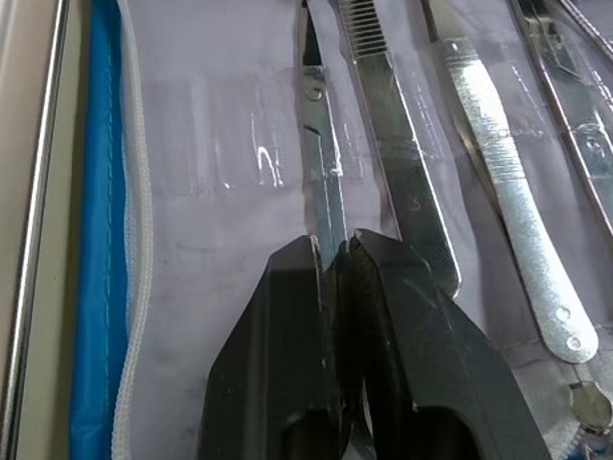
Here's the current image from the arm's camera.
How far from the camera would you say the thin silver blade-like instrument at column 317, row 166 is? The thin silver blade-like instrument at column 317, row 166 sits about 11.9 centimetres away.
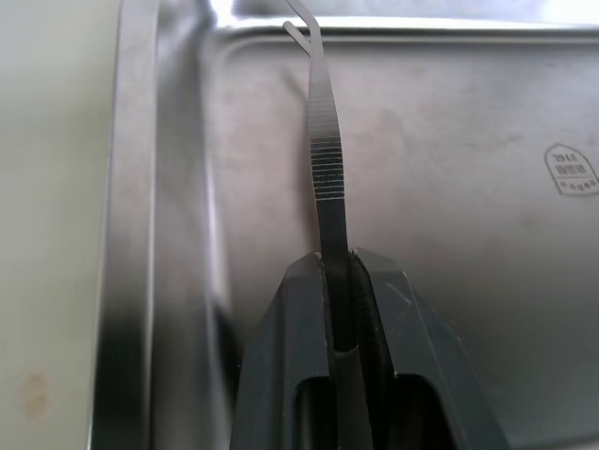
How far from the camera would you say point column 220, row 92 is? Point column 220, row 92 sits about 13.2 centimetres away.
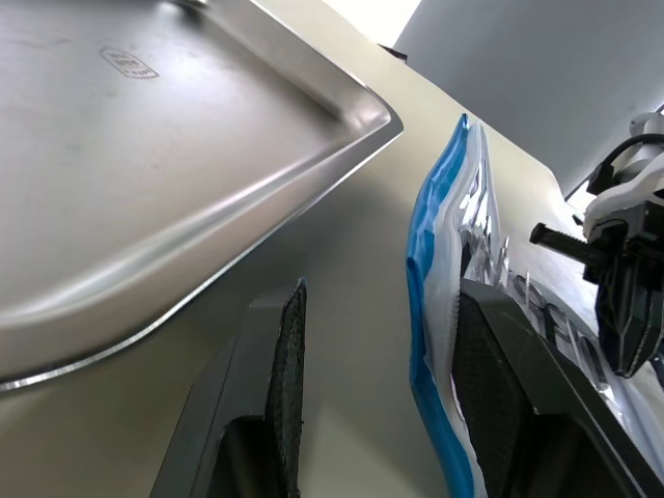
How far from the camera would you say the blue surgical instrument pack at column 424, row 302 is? The blue surgical instrument pack at column 424, row 302 sits about 9.2 centimetres away.
